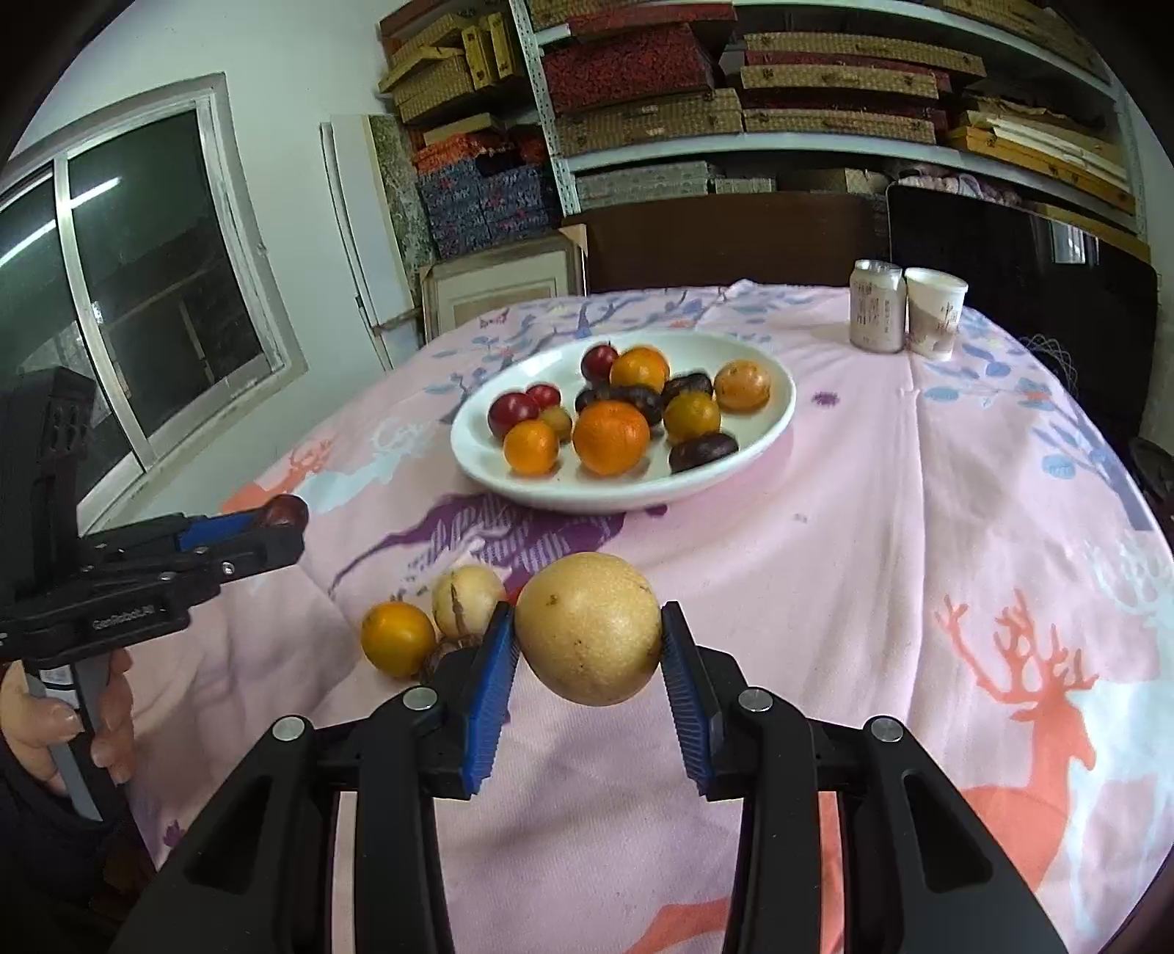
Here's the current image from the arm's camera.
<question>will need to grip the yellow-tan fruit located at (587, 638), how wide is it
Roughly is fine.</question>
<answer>About 36mm, judging by the image.</answer>
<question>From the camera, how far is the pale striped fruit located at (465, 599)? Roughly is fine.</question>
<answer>Around 202mm.</answer>
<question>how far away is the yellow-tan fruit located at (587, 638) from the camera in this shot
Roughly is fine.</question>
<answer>About 103mm.</answer>
